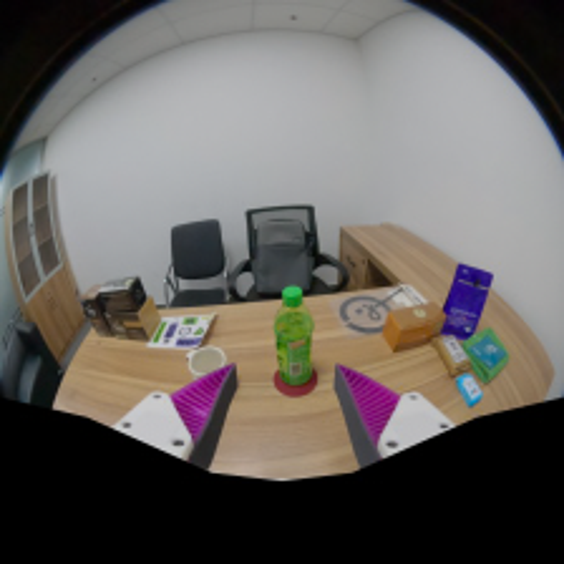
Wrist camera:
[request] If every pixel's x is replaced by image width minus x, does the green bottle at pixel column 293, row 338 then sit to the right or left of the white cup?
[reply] left
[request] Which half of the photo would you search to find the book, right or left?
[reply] left
